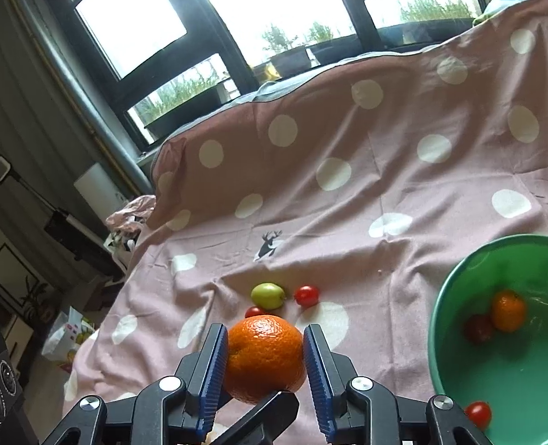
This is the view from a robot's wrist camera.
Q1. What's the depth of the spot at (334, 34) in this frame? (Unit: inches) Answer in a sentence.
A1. By my estimate, the spot at (334, 34) is 39.7 in from the camera.

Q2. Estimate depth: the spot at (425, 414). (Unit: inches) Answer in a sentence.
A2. The z-distance from the camera to the spot at (425, 414) is 2.3 in.

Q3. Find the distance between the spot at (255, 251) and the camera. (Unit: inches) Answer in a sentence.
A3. Measured from the camera, the spot at (255, 251) is 18.3 in away.

